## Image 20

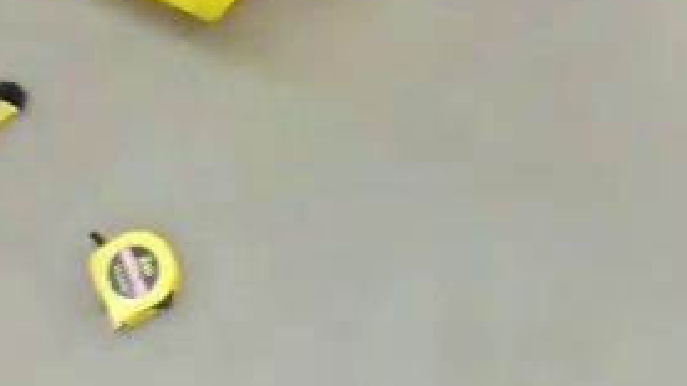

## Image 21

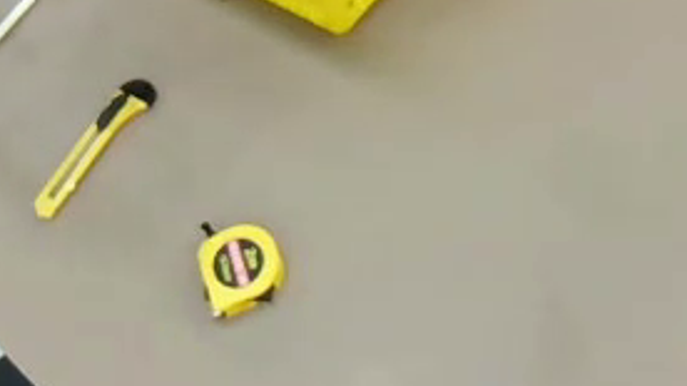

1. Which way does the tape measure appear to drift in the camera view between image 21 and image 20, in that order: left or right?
Left.
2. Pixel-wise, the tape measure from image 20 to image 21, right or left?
Right.
